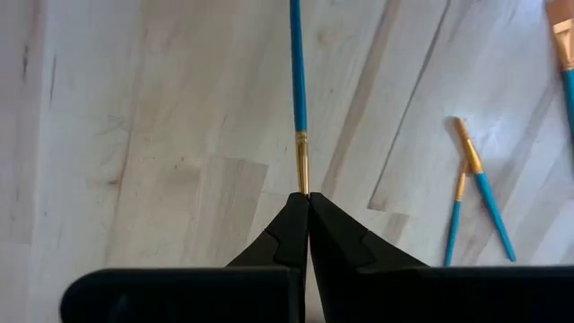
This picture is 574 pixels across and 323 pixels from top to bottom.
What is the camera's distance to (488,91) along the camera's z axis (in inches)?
8.87

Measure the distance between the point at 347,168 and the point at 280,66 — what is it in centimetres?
8.8

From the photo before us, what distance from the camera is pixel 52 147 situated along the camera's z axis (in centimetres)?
16.7

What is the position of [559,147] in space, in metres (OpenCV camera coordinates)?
(0.249, -0.012, 0.263)

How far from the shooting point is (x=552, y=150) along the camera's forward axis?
0.262 metres

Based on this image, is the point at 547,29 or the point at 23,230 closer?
the point at 23,230

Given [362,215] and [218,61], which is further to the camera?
[362,215]

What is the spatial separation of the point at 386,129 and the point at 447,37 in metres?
0.076

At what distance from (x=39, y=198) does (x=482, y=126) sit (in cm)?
31.8

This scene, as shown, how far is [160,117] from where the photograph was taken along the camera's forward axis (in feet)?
0.576

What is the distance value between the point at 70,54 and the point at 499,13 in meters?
0.276

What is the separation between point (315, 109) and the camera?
197 millimetres

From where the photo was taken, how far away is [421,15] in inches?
7.61

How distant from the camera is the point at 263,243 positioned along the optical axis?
68 millimetres

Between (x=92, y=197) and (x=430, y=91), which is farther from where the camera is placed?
(x=430, y=91)

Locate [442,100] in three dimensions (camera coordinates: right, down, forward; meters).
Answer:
(0.118, -0.045, 0.218)

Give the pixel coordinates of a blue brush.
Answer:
(298, 81)

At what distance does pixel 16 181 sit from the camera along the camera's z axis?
16.8cm
